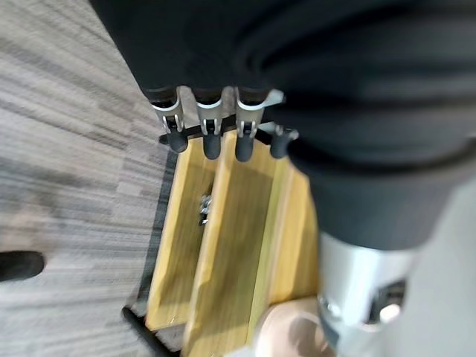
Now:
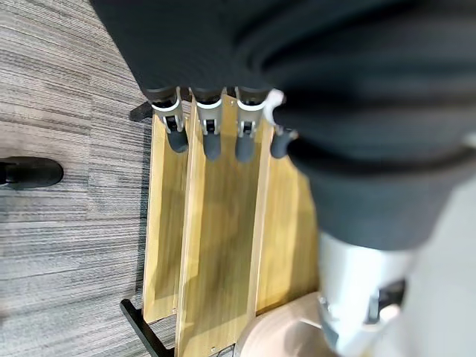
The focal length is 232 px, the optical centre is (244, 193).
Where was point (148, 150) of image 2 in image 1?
[169, 169]
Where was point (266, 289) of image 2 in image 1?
[277, 285]
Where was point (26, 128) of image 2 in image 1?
[77, 137]
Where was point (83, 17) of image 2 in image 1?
hidden
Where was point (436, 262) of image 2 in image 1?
[410, 276]
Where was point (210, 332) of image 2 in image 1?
[212, 338]
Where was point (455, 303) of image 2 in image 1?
[425, 310]
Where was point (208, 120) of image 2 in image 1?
on the gripper
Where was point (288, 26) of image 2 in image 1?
on the gripper
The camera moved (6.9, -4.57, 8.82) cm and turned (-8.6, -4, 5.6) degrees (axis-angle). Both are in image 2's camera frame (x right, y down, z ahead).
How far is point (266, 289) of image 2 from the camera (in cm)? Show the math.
Same point in image 1: (277, 285)
Lens distortion: small
Without the rotation = (277, 285) rotated by (8.6, 4, -5.6) degrees = (299, 243)
Parallax in y = 243 - 289 = -46 px
Pixels from centre = 243 - 193 = 50 px
Depth = (focal length * move down - pixels from centre * move ahead) / parallax = (232 * (-4.57) - 50 * 8.82) / (-46) = (-1060.24 - 441) / (-46) = -1501.24 / (-46) = 32.6 cm
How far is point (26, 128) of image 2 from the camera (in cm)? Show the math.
Same point in image 1: (77, 137)
Lens distortion: small
Without the rotation = (77, 137) rotated by (8.6, 4, -5.6) degrees = (88, 118)
Parallax in x = 88 - 26 = 62 px
Pixels from centre = 88 - 244 = -156 px
Depth = (focal length * move right - pixels from centre * move ahead) / parallax = (232 * 6.9 - (-156) * 8.82) / 62 = (1600.8 - (-1375.92)) / 62 = 2976.72 / 62 = 48.0 cm
